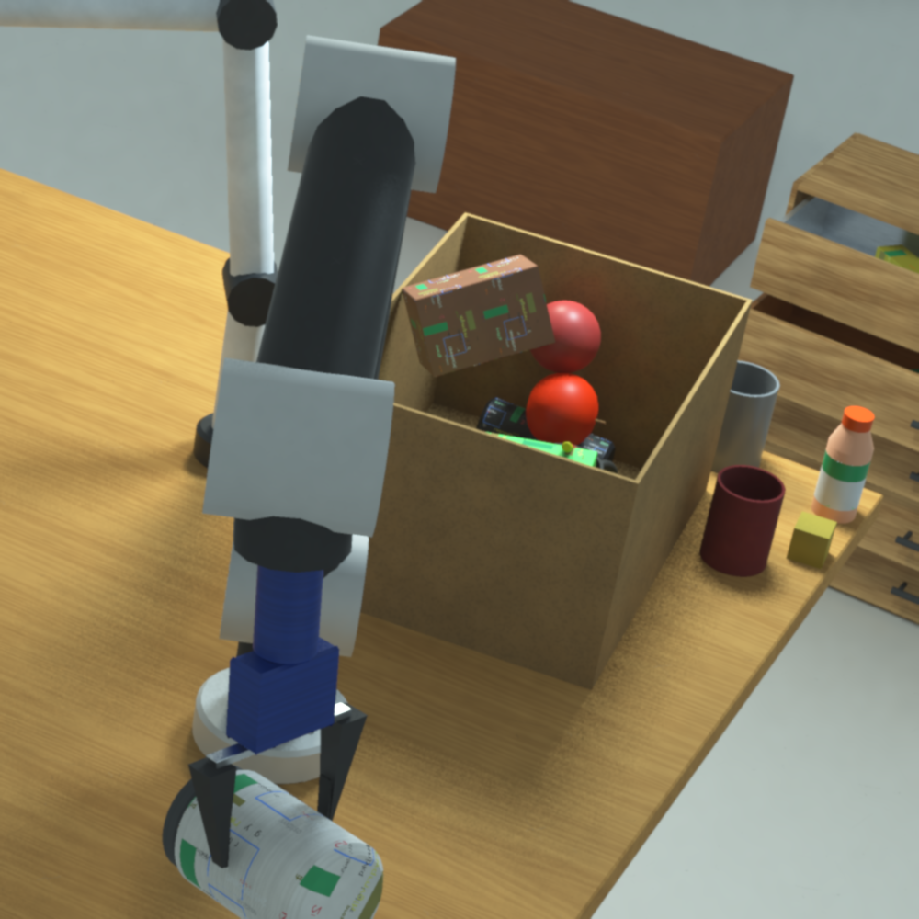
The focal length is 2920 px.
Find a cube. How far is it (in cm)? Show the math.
Location: (811, 539)
Opposite edges: (803, 563), (818, 516)
Size in pixels = √((818 - 803)² + (563 - 516)²) = 49 px
Actual size ≈ 4.9 cm
Distance = focal length · actual size / size in pixels = 2920 · 4.9 / 49 = 292.0 cm
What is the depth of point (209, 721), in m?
2.43
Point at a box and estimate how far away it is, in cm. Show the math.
Location: (478, 315)
Opposite edges: (412, 333), (544, 296)
Size in pixels = √((544 - 412)² + (333 - 296)²) = 137 px
Actual size ≈ 12.7 cm
Distance = focal length · actual size / size in pixels = 2920 · 12.7 / 137 = 270.7 cm
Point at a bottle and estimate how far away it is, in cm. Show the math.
Location: (845, 467)
Opposite edges: (830, 519), (861, 407)
Size in pixels = √((861 - 830)² + (519 - 407)²) = 116 px
Actual size ≈ 11.9 cm
Distance = focal length · actual size / size in pixels = 2920 · 11.9 / 116 = 299.6 cm
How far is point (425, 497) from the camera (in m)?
2.59
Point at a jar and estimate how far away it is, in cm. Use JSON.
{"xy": [275, 856], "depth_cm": 194.2}
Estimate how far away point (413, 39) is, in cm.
511.9
